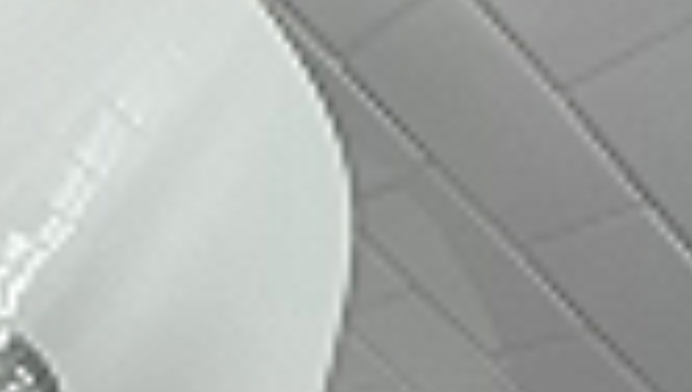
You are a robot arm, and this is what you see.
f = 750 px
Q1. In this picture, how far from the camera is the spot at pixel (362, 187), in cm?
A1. 44.6 cm

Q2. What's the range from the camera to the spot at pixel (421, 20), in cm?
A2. 37.6 cm

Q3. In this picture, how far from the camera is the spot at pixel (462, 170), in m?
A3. 0.423 m

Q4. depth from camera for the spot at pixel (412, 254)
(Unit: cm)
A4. 47.1 cm

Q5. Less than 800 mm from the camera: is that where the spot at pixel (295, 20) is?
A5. yes

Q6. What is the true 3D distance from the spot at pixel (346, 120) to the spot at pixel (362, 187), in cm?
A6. 4.5 cm

